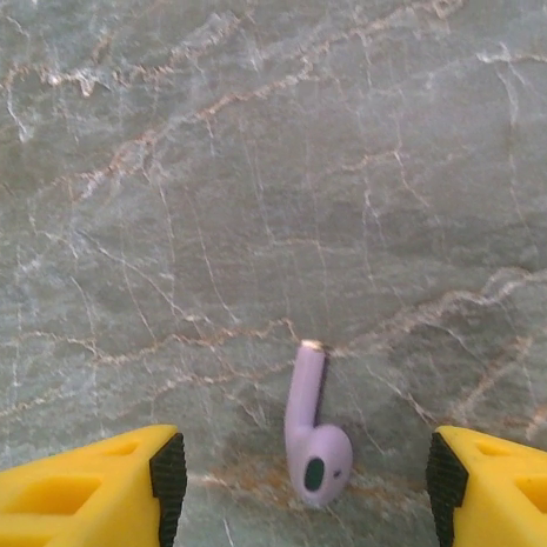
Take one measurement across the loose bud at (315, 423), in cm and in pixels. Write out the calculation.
Actual span ≈ 3.4 cm
Opposite edges: (304, 340), (326, 503)
Span in pixels = √((326 − 304)² + (503 − 340)²) = 164 px
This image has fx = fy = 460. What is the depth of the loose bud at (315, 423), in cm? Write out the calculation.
Depth = focal length × actual span ÷ span in pixels = 460 × 3.4 ÷ 164 = 9.5 cm
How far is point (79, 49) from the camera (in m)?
0.140
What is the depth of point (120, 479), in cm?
6.8
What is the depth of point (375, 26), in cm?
11.3
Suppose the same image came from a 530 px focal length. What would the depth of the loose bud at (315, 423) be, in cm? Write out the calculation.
Depth = focal length × actual span ÷ span in pixels = 530 × 3.4 ÷ 164 = 11.0 cm
